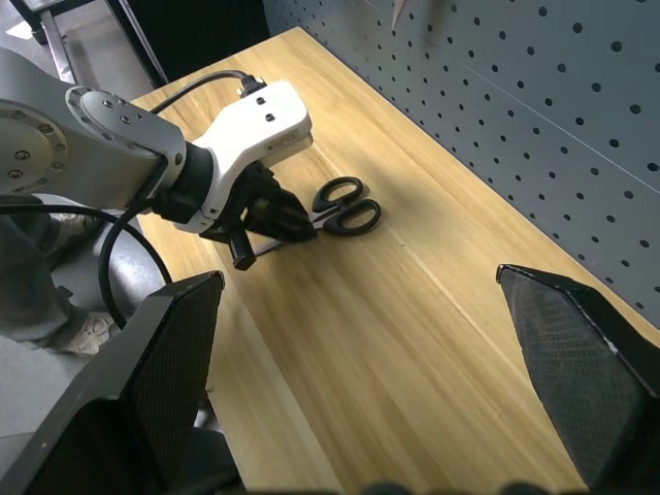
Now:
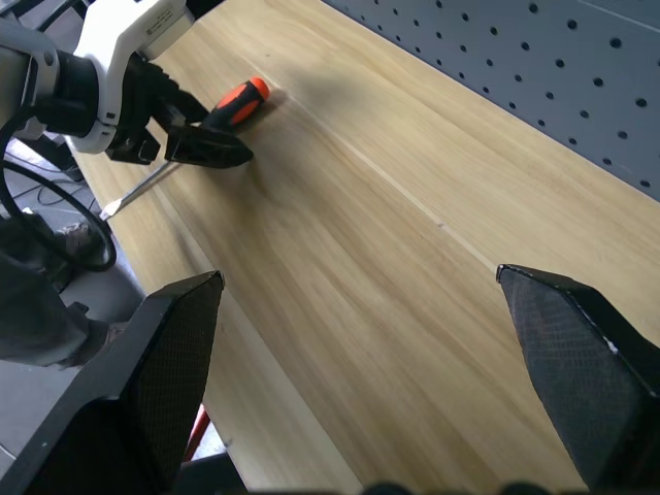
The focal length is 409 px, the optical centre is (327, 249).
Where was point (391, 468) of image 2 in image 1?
[336, 421]
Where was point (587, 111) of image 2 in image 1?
[520, 177]
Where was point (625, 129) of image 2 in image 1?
[544, 193]
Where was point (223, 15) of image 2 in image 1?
[255, 54]
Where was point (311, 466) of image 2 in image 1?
[274, 414]
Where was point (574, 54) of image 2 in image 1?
[512, 134]
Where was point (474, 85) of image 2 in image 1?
[446, 144]
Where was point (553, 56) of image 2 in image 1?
[499, 133]
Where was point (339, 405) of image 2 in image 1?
[303, 371]
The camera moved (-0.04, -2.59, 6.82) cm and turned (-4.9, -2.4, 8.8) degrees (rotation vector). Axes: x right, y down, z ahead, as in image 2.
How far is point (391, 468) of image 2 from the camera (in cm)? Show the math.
Same point in image 1: (336, 421)
Lens distortion: small
With the camera's turn undone = (336, 421) rotated by (4.9, 2.4, -8.8) degrees = (375, 377)
Disparity in y = 377 - 468 = -91 px
Pixels from centre = 377 - 249 = 128 px
Depth = (focal length × move down - pixels from centre × move ahead) / disparity = (409 × (-2.59) - 128 × 6.82) / (-91) = (-1059.31 - 872.96) / (-91) = -1932.27 / (-91) = 21.2 cm
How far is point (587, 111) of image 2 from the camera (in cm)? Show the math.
Same point in image 1: (520, 177)
Lens distortion: small
With the camera's turn undone = (520, 177) rotated by (4.9, 2.4, -8.8) degrees = (529, 107)
Disparity in x = 529 - 587 = -58 px
Pixels from centre = 529 - 327 = 202 px
Depth = (focal length × move right - pixels from centre × move ahead) / disparity = (409 × (-0.04) - 202 × 6.82) / (-58) = (-16.36 - 1377.64) / (-58) = -1394 / (-58) = 24.0 cm
